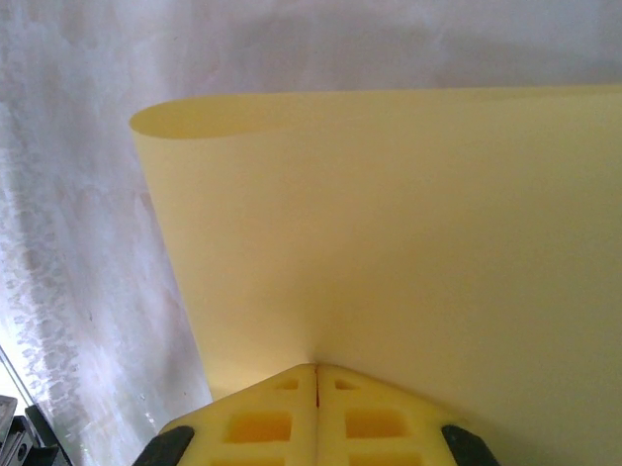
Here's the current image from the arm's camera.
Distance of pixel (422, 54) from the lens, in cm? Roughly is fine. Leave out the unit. 6
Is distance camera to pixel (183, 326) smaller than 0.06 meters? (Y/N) N
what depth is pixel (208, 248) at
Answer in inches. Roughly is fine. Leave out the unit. 4
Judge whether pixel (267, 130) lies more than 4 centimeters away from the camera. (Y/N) Y
